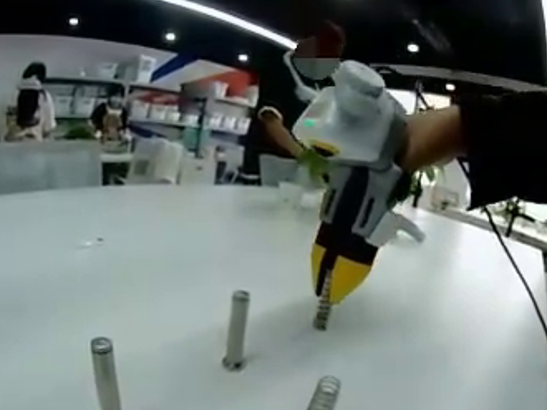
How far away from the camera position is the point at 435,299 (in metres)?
0.442

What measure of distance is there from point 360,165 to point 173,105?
4609 mm

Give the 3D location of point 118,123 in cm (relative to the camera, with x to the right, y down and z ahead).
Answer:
(-177.5, -100.7, 372.6)

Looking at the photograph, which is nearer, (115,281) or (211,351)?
(211,351)

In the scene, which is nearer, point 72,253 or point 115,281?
point 115,281

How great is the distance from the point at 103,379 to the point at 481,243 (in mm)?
1269

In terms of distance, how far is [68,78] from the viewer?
12.225ft

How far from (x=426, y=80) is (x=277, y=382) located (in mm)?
5123

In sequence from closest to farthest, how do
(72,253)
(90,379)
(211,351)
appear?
(90,379) → (211,351) → (72,253)

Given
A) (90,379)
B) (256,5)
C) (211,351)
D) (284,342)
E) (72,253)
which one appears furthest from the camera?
(256,5)

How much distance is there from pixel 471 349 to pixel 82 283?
428 millimetres

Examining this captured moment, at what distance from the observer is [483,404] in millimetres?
209

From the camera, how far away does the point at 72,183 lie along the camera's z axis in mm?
1089

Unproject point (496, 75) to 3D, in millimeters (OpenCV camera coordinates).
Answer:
(2775, -1875, 3719)

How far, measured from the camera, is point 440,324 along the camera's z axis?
1.170 ft

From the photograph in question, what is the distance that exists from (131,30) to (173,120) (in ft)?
4.731

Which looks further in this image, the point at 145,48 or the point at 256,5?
the point at 145,48

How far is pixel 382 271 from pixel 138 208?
0.545 meters

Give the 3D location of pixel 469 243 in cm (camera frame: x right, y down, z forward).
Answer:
(65.8, 10.4, 105.0)

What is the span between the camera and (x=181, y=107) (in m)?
4.492

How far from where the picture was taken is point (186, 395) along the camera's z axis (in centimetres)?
19.6

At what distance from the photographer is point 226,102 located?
15.605ft

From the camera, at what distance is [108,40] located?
3.897m
